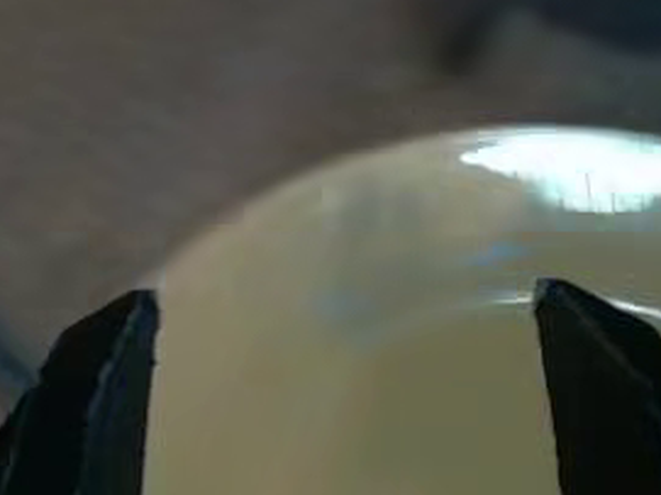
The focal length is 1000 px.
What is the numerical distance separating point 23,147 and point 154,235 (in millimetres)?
46

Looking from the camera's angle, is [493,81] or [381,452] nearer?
[381,452]

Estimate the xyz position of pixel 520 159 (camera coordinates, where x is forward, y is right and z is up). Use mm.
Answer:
(217, 40, 19)

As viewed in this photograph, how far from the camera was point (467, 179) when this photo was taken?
0.215m

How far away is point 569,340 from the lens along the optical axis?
0.102 m

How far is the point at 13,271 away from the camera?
0.223 meters

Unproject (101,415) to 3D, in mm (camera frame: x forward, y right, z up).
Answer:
(84, -19, -14)

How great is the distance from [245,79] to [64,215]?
0.060m

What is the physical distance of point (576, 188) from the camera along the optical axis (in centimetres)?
21.4

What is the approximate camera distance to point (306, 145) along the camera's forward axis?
0.244 metres

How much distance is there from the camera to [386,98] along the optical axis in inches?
9.97

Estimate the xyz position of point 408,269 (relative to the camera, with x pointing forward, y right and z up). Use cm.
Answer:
(20.7, 1.6, -0.4)

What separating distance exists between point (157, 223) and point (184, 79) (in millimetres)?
48

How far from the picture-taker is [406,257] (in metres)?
0.208

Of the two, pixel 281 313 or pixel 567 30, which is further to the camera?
pixel 567 30

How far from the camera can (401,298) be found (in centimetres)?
20.4

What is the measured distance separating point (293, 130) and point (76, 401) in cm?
17.0

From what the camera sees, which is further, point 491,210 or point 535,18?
point 535,18

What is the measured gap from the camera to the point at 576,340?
99 millimetres

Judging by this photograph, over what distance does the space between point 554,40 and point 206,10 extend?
9.5cm

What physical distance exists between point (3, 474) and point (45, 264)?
15.4 centimetres
